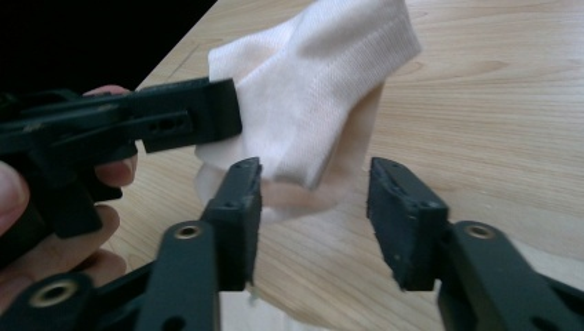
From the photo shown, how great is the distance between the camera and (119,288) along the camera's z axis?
2.50 inches

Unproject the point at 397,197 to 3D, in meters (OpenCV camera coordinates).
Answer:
(0.029, 0.008, 0.080)

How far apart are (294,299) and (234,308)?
0.035 m

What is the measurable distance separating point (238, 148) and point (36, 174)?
0.075 meters

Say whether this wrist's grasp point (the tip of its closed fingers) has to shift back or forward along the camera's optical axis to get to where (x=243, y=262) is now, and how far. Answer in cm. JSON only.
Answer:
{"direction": "back", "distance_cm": 3.7}

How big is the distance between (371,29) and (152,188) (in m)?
0.253

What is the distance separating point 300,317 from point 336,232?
4.9cm

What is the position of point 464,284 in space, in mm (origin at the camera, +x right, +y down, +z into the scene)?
(36, 25, 61)

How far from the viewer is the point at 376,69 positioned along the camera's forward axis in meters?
0.111

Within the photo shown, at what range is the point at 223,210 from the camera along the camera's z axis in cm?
7.1

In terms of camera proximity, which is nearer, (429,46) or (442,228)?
(442,228)

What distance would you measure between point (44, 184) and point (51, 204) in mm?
11

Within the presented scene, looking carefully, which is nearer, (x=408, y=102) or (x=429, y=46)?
(x=408, y=102)

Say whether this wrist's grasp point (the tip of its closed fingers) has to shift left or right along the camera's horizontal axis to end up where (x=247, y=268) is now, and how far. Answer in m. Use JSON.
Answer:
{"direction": "left", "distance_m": 0.020}

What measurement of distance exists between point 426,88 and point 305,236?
12.7 cm

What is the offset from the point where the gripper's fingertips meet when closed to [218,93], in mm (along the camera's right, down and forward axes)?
(-37, -37, 4)

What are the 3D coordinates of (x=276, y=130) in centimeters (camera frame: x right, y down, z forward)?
(-0.6, -1.4, 12.1)

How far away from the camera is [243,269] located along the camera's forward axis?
7.6 centimetres

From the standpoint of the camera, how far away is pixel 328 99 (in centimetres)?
11.2

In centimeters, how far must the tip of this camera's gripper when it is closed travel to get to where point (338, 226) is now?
6.9

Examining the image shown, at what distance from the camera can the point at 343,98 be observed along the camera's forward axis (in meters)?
0.112

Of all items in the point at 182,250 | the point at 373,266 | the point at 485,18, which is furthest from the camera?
the point at 485,18

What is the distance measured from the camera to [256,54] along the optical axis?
0.126 metres

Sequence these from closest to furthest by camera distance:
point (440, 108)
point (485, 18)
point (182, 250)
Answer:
point (182, 250) → point (440, 108) → point (485, 18)

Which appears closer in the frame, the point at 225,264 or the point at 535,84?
the point at 225,264

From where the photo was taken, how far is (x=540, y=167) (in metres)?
0.142

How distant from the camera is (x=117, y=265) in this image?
0.543 feet
